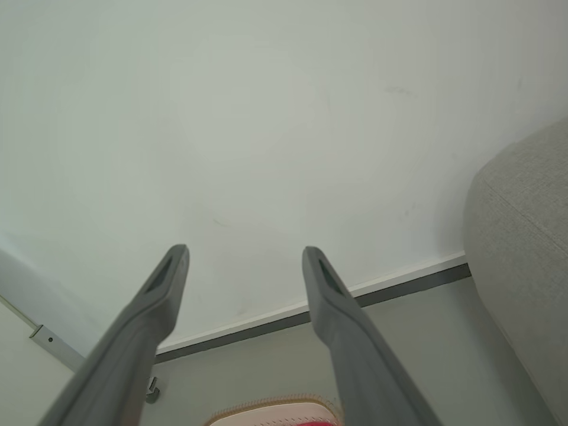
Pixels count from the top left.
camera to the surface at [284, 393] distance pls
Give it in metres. 0.633 m
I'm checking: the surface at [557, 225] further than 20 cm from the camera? Yes
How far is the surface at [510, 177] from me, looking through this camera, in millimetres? 368 mm
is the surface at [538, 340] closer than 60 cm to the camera Yes
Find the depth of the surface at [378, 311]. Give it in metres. 0.702 m
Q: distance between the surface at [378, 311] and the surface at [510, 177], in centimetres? 43.4 cm
